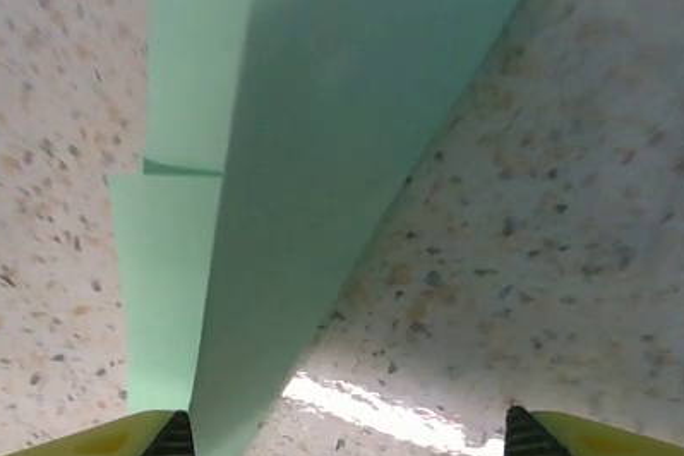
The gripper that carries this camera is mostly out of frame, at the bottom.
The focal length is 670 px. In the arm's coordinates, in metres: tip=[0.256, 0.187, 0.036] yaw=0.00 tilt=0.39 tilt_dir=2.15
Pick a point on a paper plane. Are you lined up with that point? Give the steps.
Paper plane: at (355, 86)
Spot straight below the gripper: (386, 362)
Offset right in the picture ≈ -0.005 m
Offset up in the picture ≈ 0.049 m
Picture right, in the arm's axes = (cos(yaw), sin(yaw)) = (cos(0.00), sin(0.00)) = (1.000, 0.000)
Picture up, in the arm's axes = (-sin(yaw), cos(yaw)) = (0.000, 1.000)
Move = offset right × picture right + offset up × picture up = -0.005 × (1.000, 0.000) + 0.049 × (0.000, 1.000) = (-0.005, 0.049) m
Target = tip + move = (0.256, 0.187) + (-0.005, 0.049) = (0.251, 0.236) m
Length of the move = √((-0.005)² + 0.049²) = 0.049 m
Lined up (within 0.02 m)? 0.049 ≥ 0.02, so no
